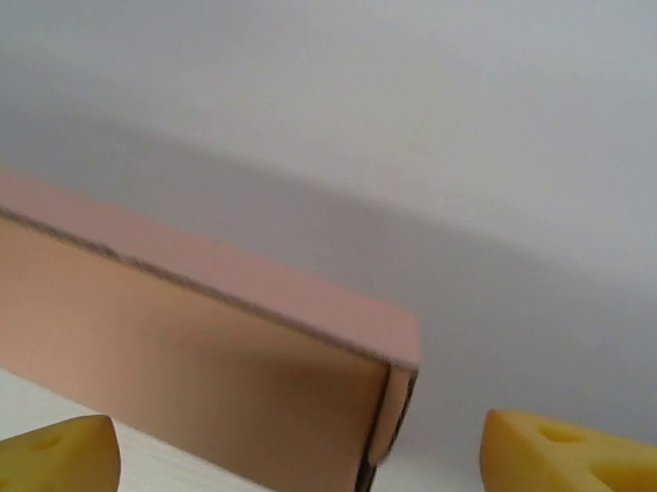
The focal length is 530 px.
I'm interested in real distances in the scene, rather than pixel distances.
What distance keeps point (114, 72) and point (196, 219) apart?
9.9 cm

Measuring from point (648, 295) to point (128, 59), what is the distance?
0.27 meters

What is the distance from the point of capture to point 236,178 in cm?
25.2

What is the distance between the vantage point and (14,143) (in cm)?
25.8

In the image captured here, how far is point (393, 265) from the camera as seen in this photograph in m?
0.24

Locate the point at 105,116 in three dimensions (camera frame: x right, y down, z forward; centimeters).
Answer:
(-11.4, -6.6, 26.3)

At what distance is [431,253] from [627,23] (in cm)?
16.5

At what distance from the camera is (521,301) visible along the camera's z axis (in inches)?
9.18

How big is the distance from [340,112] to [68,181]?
0.454 ft

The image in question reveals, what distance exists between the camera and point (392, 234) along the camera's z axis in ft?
0.80

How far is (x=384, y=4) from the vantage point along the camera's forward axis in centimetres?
28.5

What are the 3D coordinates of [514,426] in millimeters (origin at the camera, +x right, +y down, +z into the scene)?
(29, 28, 86)

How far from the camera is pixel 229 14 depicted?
28.4cm

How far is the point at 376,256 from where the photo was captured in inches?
9.43

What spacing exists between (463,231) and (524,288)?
0.04 m

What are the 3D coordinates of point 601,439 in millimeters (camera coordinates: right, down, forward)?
(40, 29, 81)

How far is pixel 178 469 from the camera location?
0.21m
